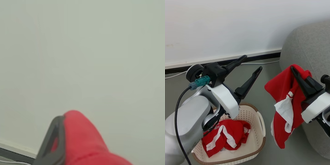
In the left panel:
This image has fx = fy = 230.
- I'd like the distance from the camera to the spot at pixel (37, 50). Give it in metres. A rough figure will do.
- I'd say 0.72 m.
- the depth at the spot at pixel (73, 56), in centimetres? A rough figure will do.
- Depth: 69 cm.
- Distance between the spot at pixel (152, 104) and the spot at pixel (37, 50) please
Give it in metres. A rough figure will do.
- ~0.38 m
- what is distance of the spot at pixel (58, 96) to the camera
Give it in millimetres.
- It's roughly 759 mm from the lens.
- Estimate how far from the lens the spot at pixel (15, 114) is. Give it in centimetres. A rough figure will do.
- It's 84 cm away.
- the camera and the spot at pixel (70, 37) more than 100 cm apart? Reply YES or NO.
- NO
